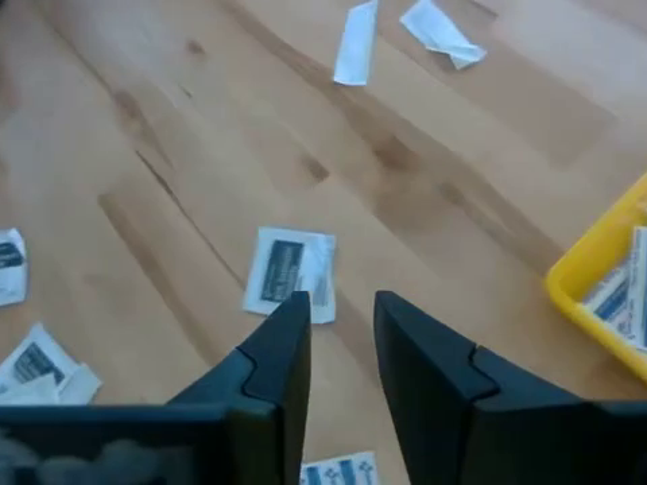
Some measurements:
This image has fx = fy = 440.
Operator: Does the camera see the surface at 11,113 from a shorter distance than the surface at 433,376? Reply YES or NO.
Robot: NO.
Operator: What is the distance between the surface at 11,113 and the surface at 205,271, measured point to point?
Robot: Around 23.6 cm, point to point.
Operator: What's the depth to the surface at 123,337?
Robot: 27.2 cm, roughly.
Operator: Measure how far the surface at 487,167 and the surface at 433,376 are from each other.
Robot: I get 20.5 cm.
